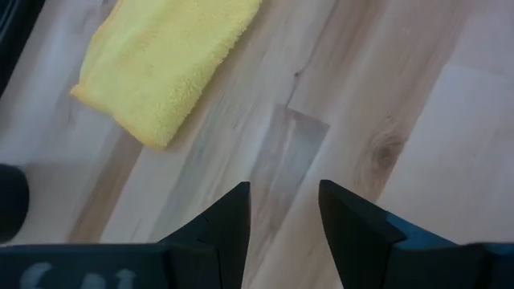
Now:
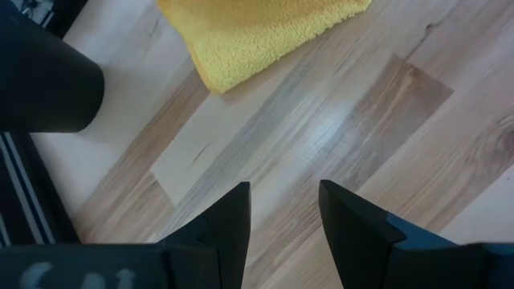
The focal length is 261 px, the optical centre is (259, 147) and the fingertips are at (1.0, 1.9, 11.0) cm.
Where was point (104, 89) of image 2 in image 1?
[28, 189]
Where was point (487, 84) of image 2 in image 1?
[352, 115]
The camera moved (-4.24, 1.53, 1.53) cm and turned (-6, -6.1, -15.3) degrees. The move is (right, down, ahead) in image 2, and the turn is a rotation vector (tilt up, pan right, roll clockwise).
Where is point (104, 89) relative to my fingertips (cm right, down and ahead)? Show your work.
Same point in image 1: (28, 189)
Lens distortion: small
With the camera's turn undone = (28, 189) rotated by (6, 6.1, 15.3) degrees = (74, 106)
Shift in x = 74 - 104 = -30 px
Pixels from centre = 74 - 259 = -185 px
Depth = (focal length × move right - pixels from centre × move ahead) / shift = (261 × (-4.24) - (-185) × 1.53) / (-30) = (-1106.64 - (-283.05)) / (-30) = -823.59 / (-30) = 27.5 cm
Right of the camera ≈ -16.5 cm
Down from the camera ≈ -6.2 cm
Offset = (right, down, depth) - fingertips = (-16.5, -6.2, 27.5) - (1.0, 1.9, 11.0) = (-17.5, -8.1, 16.5) cm
Between the fingers? no
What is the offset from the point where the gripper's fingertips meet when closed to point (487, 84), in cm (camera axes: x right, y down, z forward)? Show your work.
Same point in image 1: (352, 115)
Lens distortion: small
With the camera's turn undone = (352, 115) rotated by (6, 6.1, 15.3) degrees = (395, 116)
Shift in x = 395 - 487 = -92 px
Pixels from centre = 395 - 259 = 136 px
Depth = (focal length × move right - pixels from centre × move ahead) / shift = (261 × (-4.24) - 136 × 1.53) / (-92) = (-1106.64 - 208.08) / (-92) = -1314.72 / (-92) = 14.3 cm
Right of the camera ≈ 12.7 cm
Down from the camera ≈ -3.5 cm
Offset = (right, down, depth) - fingertips = (12.7, -3.5, 14.3) - (1.0, 1.9, 11.0) = (11.7, -5.4, 3.3) cm
Between the fingers? no
